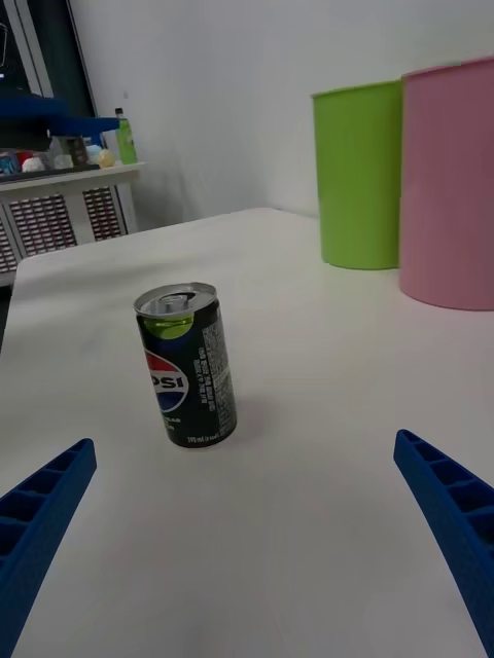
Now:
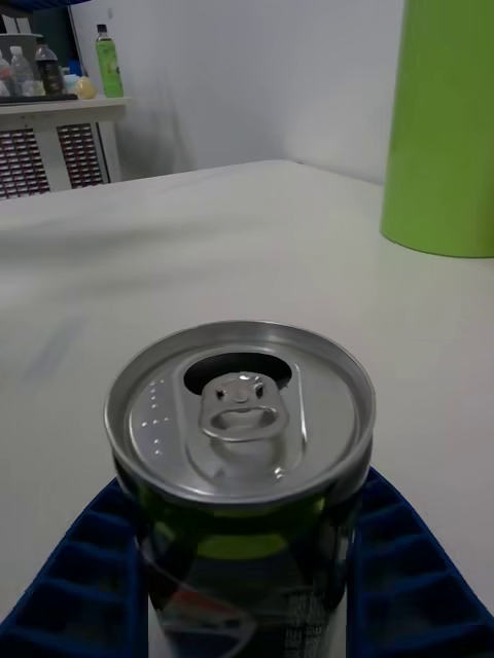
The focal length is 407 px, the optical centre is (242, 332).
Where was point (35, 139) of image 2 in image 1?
[64, 204]
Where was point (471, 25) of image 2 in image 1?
[345, 128]
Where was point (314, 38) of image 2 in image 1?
[279, 117]
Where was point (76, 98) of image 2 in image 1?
[98, 167]
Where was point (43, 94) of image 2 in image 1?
[71, 166]
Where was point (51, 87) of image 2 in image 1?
[78, 160]
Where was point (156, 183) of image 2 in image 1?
[164, 233]
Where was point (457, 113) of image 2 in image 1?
[348, 177]
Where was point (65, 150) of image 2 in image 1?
[89, 212]
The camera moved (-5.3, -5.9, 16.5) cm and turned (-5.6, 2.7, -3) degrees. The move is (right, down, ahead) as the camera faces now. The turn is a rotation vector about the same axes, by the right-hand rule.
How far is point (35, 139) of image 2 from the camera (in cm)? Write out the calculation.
Match in image 1: (64, 204)
Lens distortion: small
Without the rotation = (64, 204) rotated by (5.6, -2.7, 3) degrees = (42, 145)
Parallax in x = 42 - 35 = 7 px, too small to triangulate
Depth ~ 139.7 cm
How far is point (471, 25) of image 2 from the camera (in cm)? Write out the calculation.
Match in image 1: (345, 128)
Lens distortion: too large to triangulate
Depth ~ 29.1 cm
